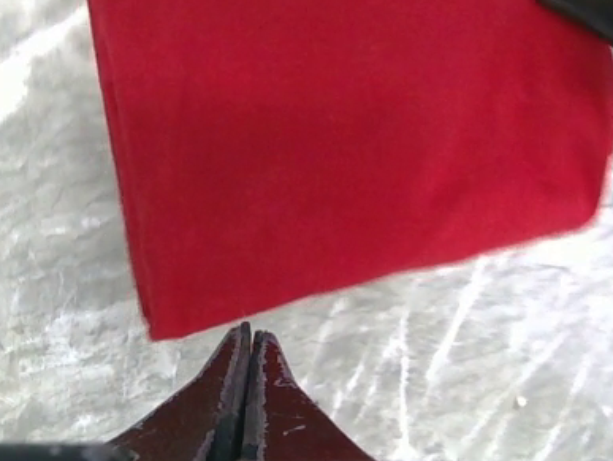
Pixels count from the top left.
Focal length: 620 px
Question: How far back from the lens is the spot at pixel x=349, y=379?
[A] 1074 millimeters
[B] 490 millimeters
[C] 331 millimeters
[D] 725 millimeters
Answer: [C] 331 millimeters

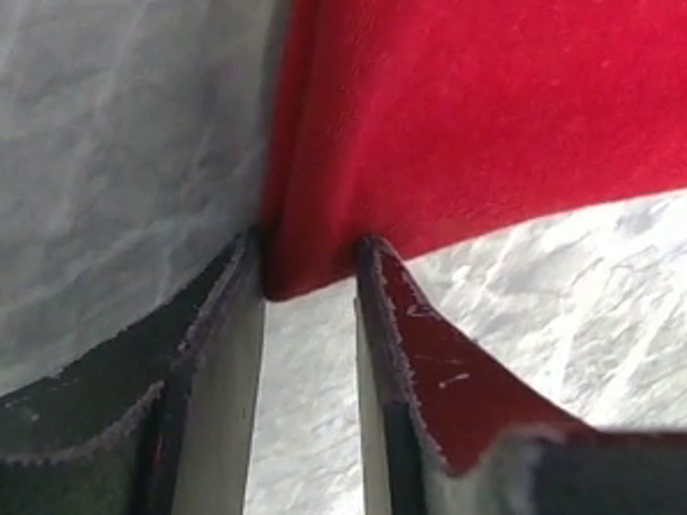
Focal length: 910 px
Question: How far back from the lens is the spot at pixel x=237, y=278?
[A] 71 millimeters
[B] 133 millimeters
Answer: [B] 133 millimeters

